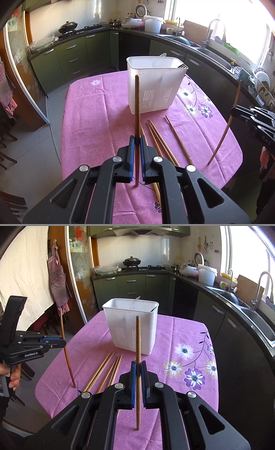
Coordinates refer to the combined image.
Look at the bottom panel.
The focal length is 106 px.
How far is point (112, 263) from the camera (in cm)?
169.9
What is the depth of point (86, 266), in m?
1.22
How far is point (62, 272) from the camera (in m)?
0.83
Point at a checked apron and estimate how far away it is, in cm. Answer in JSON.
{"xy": [57, 277], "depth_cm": 82.9}
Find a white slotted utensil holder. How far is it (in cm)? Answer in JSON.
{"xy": [131, 326], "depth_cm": 27.4}
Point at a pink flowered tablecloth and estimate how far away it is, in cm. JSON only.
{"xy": [173, 332], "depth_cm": 41.2}
